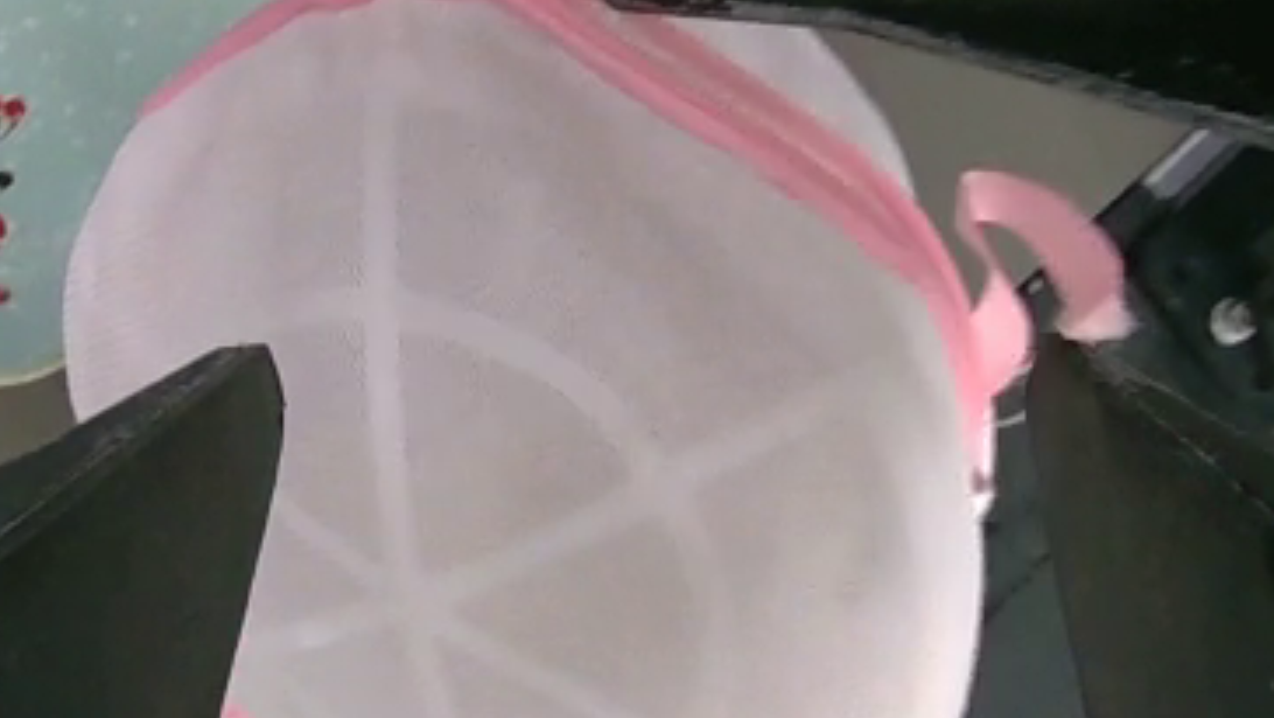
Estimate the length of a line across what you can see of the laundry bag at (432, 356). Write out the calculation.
Real span ~ 13.8 cm
Edge pixels: (102, 184), (974, 640)
Span in pixels = sqrt((974 - 102)**2 + (640 - 184)**2) = 984 px
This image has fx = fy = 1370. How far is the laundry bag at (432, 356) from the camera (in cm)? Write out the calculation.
Distance = focal length * real span / span in pixels = 1370 * 13.8 / 984 = 19.2 cm
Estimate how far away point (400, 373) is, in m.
0.177
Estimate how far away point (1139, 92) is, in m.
0.133
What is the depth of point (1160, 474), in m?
0.110
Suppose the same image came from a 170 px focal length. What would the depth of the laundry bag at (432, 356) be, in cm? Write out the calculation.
Distance = focal length * real span / span in pixels = 170 * 13.8 / 984 = 2.4 cm
